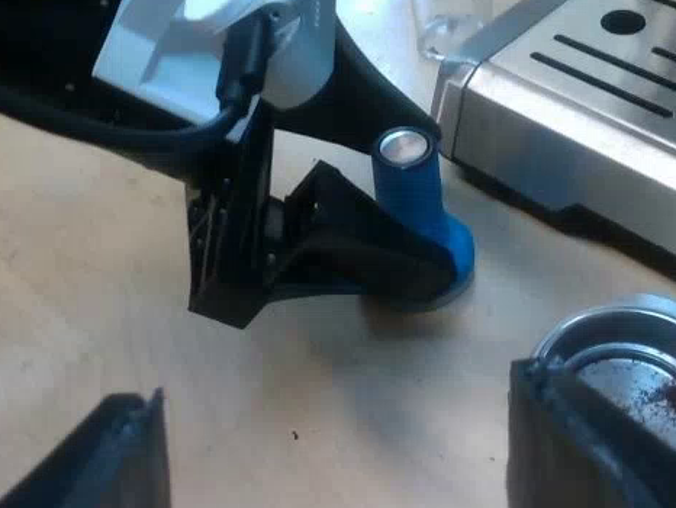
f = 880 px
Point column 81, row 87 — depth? 26.5 cm.
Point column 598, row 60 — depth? 36.9 cm.
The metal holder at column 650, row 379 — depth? 27.8 cm.
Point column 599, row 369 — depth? 28.0 cm.
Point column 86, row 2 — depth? 25.8 cm.
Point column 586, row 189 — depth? 35.1 cm.
